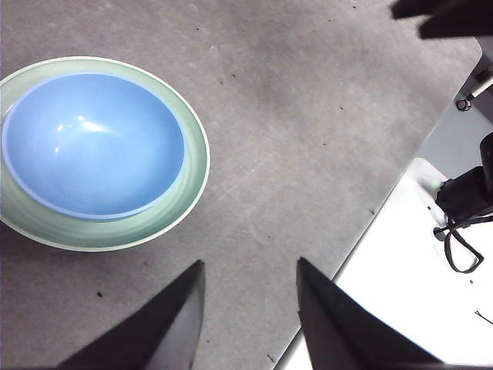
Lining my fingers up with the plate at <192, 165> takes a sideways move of 6 centimeters to the left.
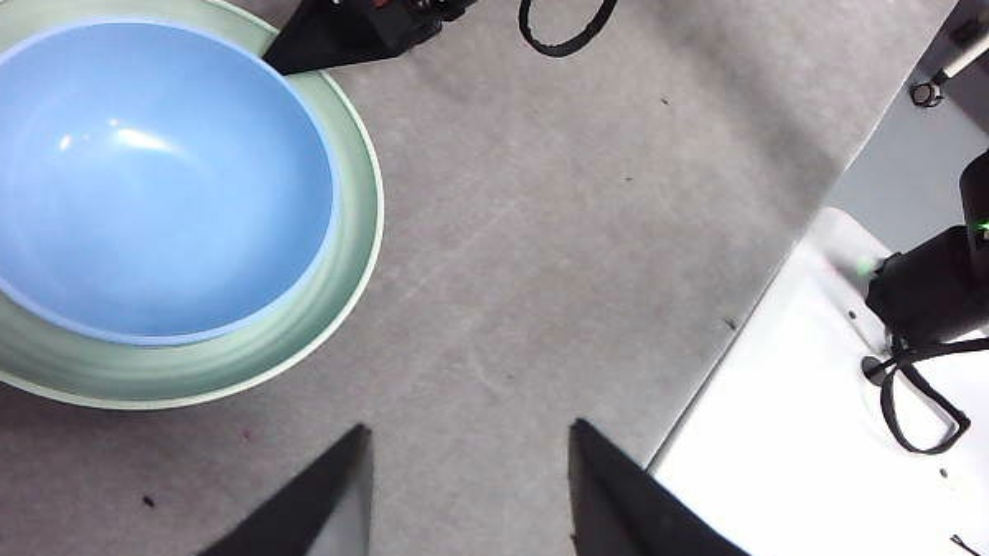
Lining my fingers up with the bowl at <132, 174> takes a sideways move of 15 centimeters to the left.
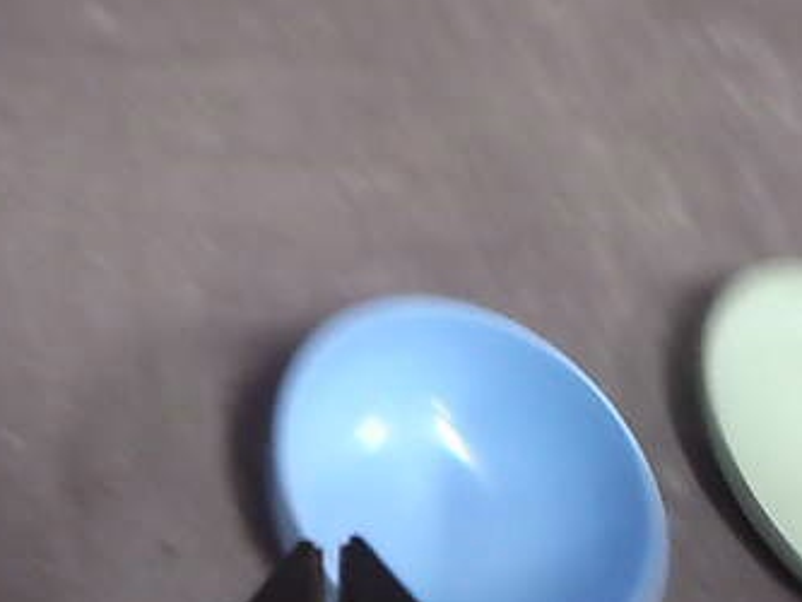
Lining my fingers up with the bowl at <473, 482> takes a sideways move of 5 centimeters to the right.
